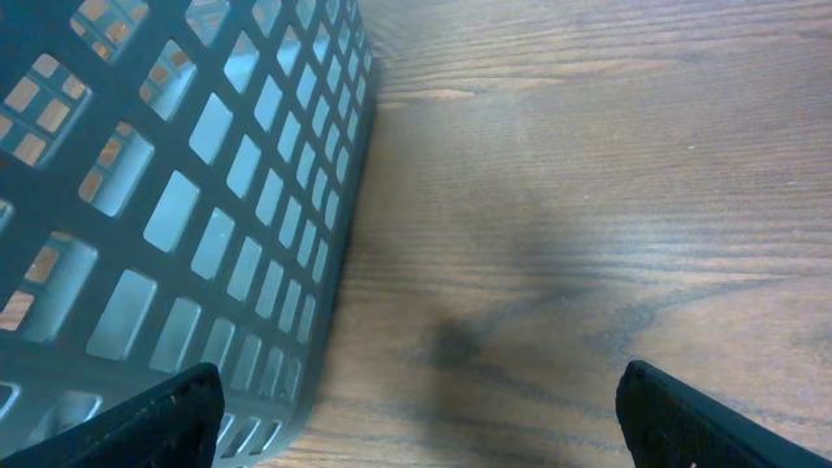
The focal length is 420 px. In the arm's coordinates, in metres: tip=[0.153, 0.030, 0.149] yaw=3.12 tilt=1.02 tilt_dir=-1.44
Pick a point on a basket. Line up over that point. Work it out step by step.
Basket: pixel (186, 109)
Where the gripper would land: (486, 443)
Error right in the picture ≈ -0.072 m
Error up in the picture ≈ 0.085 m
Picture right, in the arm's axes = (cos(yaw), sin(yaw)) = (cos(3.12), sin(3.12)) = (-1.000, 0.022)
Picture up, in the arm's axes = (-sin(yaw), cos(yaw)) = (-0.022, -1.000)
Move = error right × picture right + error up × picture up = -0.072 × (-1.000, 0.022) + 0.085 × (-0.022, -1.000) = (0.070, -0.087) m
Goal = tip + move = (0.153, 0.030) + (0.070, -0.087) = (0.223, -0.057) m
Distance to move = √(0.070² + (-0.087)²) = 0.112 m
Lined up before the move (within 0.02 m)? 0.112 ≥ 0.02, so no
